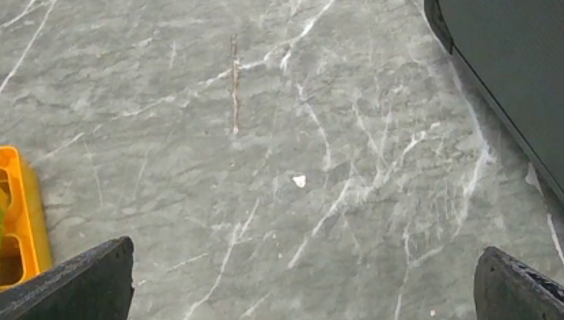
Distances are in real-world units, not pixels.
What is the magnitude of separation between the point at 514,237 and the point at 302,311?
16.2 centimetres

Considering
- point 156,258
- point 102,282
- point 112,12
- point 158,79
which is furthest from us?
point 112,12

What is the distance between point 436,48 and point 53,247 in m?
0.343

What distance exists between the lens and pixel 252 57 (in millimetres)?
504

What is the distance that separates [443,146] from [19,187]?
0.309 meters

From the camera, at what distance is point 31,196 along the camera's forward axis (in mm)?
424

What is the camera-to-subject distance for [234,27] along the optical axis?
522mm

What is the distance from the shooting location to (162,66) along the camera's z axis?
1.649 ft

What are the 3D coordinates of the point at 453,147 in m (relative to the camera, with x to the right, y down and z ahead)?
(0.134, -0.009, 0.451)

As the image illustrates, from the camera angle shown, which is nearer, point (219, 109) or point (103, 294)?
point (103, 294)

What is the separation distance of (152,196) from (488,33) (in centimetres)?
25.9

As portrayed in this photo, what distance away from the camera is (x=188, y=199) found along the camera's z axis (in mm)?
436

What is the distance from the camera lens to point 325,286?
15.65 inches

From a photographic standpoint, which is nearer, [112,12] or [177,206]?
[177,206]

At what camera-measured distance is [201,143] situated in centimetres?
46.1

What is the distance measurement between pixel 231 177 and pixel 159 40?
0.501 ft

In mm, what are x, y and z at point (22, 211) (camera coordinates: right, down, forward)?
(-173, 35, 404)

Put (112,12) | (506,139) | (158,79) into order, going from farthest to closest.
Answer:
(112,12) → (158,79) → (506,139)

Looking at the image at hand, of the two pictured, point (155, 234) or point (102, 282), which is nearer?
point (102, 282)

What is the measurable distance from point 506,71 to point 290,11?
0.750 ft

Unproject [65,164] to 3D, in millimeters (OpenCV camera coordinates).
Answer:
(-162, 4, 457)

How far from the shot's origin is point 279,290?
397 mm

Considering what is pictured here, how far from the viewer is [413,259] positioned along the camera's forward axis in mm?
405
